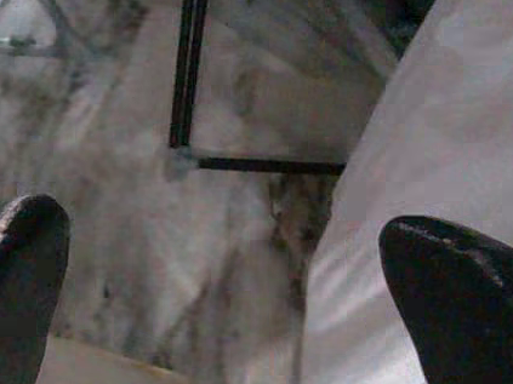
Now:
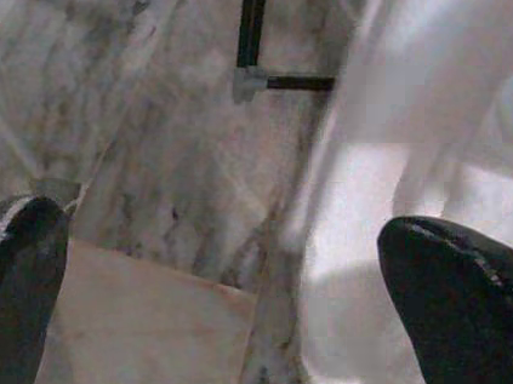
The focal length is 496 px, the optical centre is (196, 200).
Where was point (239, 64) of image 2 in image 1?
[171, 143]
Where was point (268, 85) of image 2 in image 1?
[199, 165]
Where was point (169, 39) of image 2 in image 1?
[103, 117]
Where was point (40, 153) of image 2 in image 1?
out of view
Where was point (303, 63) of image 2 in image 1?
[232, 144]
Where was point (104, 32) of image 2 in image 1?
[39, 108]
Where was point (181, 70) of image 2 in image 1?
[115, 148]
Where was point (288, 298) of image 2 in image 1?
[219, 378]
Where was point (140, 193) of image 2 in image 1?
[70, 271]
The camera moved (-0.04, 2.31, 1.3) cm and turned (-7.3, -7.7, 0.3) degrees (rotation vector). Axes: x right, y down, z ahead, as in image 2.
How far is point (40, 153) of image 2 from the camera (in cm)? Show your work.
Same point in image 1: out of view, so can't triangulate
Depth by eye ≈ 79.3 cm
